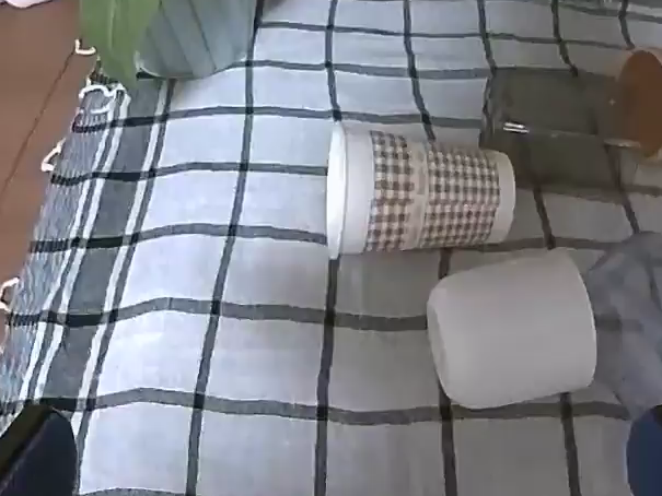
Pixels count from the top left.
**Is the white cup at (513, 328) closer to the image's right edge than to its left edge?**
Yes

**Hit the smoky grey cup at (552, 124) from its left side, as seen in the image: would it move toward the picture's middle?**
No

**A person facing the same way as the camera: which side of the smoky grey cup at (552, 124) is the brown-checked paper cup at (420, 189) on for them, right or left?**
Left

